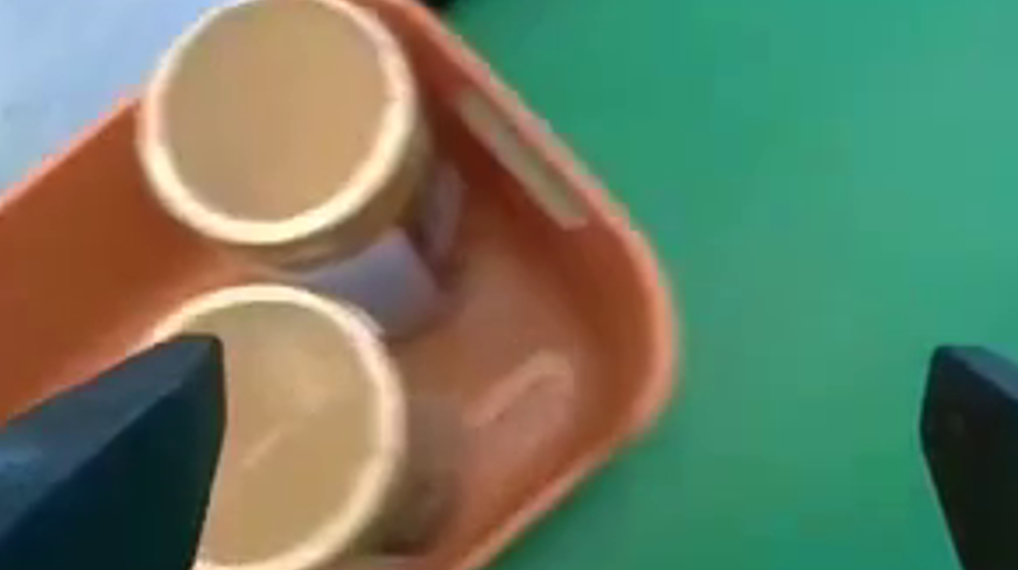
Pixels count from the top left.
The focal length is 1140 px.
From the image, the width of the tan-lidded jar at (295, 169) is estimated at 6 cm.
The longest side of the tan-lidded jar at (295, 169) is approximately 8 cm.
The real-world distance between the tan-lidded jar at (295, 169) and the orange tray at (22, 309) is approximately 11 cm.
